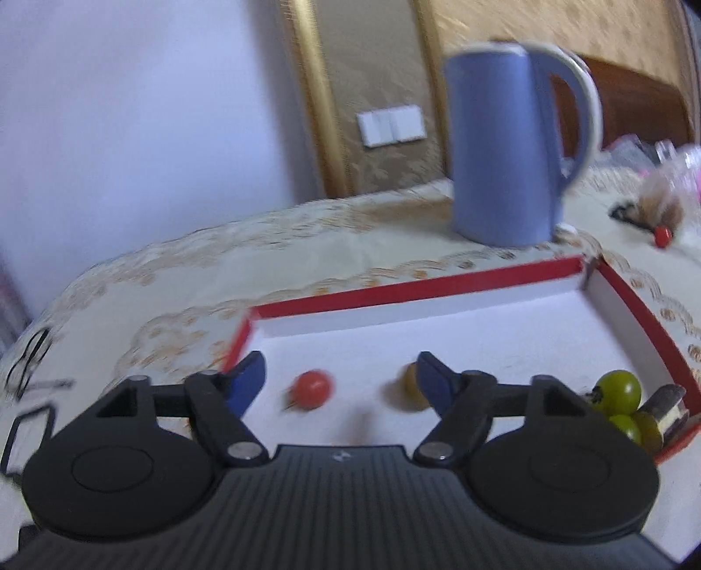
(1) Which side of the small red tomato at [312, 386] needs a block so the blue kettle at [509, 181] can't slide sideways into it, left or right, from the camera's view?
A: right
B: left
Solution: A
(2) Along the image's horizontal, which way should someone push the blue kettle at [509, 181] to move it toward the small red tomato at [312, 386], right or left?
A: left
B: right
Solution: A
